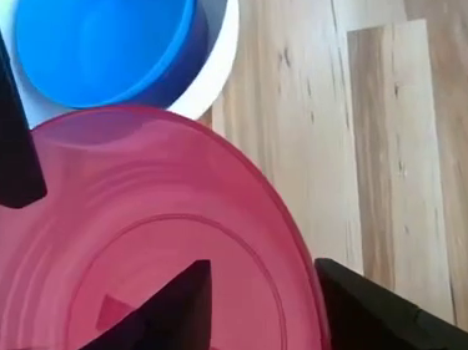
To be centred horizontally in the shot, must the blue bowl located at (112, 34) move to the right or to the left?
right
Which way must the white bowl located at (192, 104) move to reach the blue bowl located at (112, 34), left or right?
left
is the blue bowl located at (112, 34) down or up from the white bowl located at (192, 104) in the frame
up
